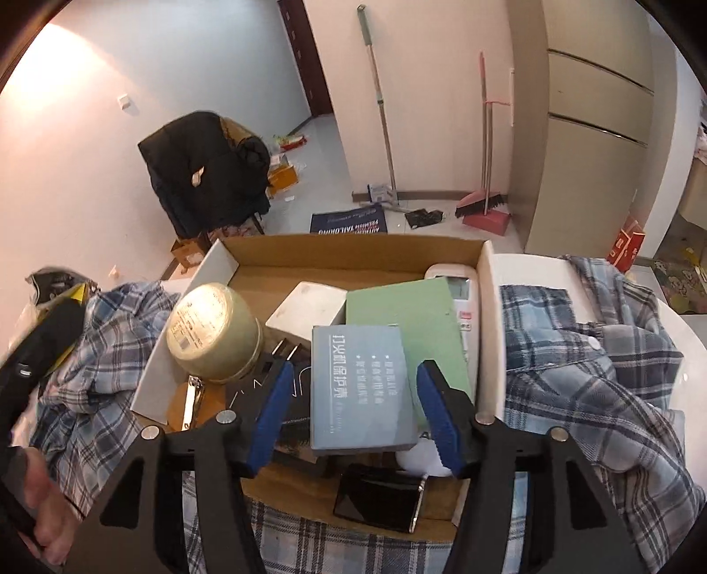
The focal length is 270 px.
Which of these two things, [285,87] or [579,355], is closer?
[579,355]

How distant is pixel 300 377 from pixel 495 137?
4.842 ft

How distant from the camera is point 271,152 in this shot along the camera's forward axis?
8.166ft

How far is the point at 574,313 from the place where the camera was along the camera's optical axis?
164 millimetres

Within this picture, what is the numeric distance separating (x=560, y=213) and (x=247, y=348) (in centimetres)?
123.1

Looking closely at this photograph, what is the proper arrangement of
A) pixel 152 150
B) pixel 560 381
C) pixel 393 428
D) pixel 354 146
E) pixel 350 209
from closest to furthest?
1. pixel 393 428
2. pixel 560 381
3. pixel 152 150
4. pixel 354 146
5. pixel 350 209

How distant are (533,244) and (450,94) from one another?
2.680 ft

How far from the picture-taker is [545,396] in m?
0.127

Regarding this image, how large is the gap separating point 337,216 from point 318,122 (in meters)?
2.624

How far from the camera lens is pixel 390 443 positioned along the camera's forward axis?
0.102 m

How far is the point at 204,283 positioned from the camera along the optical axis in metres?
0.225

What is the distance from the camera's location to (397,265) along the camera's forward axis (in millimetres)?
210

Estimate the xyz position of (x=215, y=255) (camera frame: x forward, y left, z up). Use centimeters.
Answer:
(23.5, 13.1, 3.8)

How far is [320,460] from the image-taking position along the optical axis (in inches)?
5.16

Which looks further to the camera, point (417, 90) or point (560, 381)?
point (417, 90)

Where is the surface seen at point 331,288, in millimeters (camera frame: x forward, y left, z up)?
(197, 15, 5)

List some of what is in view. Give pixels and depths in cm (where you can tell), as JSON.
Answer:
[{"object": "white table", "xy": [663, 309]}, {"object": "grey-blue box", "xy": [360, 392], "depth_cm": 11.6}, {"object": "remote", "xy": [462, 296], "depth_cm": 17.5}, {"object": "white plug adapter", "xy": [306, 311], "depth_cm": 18.4}, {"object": "round yellow tin", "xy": [213, 337], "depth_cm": 16.0}, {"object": "cardboard box", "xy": [353, 254], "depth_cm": 21.4}]

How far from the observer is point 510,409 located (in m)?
0.138
